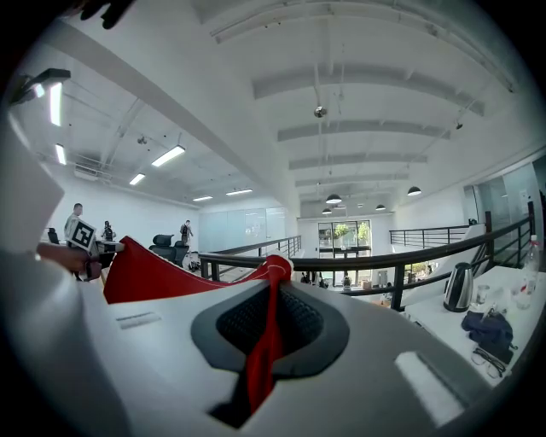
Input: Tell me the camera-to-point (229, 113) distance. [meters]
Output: 1.32 meters
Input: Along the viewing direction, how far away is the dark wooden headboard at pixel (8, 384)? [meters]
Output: Can't see any dark wooden headboard
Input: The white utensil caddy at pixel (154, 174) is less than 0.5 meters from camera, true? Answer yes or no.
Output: Not in view
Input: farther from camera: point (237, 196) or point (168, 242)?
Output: Point (237, 196)
